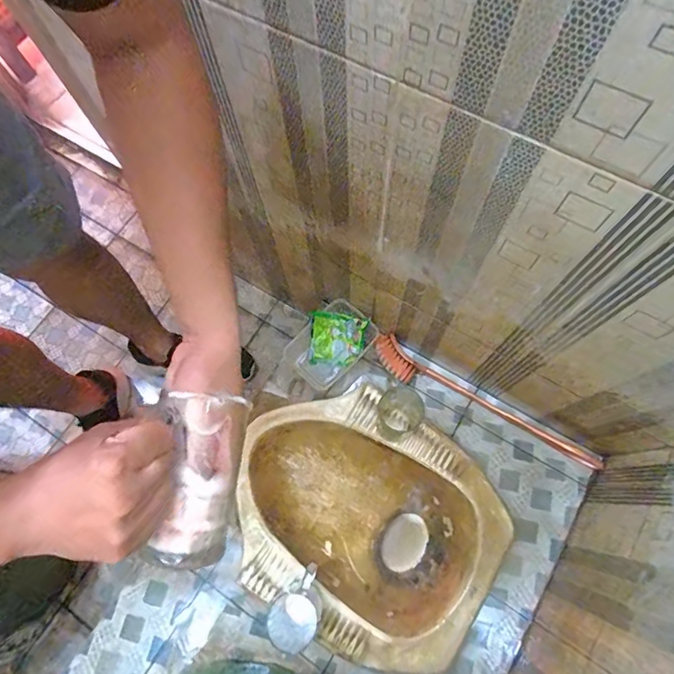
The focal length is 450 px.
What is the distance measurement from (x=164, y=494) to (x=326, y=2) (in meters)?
0.398

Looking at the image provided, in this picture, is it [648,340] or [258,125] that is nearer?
[648,340]

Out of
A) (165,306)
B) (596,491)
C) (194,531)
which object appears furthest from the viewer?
(165,306)

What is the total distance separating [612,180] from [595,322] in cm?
21.3

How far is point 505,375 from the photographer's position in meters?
0.784

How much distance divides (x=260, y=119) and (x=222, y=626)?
79.8 cm

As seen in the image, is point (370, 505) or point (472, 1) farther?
point (370, 505)

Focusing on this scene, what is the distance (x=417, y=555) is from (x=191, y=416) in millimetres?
707

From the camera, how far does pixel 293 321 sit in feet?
3.704

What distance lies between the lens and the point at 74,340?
1.149 metres

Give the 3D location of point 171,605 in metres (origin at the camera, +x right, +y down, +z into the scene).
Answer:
(-0.289, 0.467, 0.785)

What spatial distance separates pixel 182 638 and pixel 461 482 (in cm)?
54.9

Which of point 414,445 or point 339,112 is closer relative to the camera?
point 339,112

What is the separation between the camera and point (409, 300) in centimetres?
73.5

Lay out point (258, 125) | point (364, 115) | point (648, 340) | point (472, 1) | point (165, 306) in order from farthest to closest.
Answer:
point (165, 306) → point (258, 125) → point (648, 340) → point (364, 115) → point (472, 1)

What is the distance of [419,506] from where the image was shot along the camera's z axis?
35.93 inches

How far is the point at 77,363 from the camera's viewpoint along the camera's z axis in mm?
1136

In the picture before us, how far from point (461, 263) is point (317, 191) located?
21.6 cm

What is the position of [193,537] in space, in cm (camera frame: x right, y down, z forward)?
(-10.7, 15.0, 33.8)

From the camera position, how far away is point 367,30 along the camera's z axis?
0.359m

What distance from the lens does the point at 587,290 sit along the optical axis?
481mm

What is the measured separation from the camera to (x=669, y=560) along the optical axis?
1.770 feet

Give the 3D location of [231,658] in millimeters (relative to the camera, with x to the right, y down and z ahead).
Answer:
(-176, 538, 753)
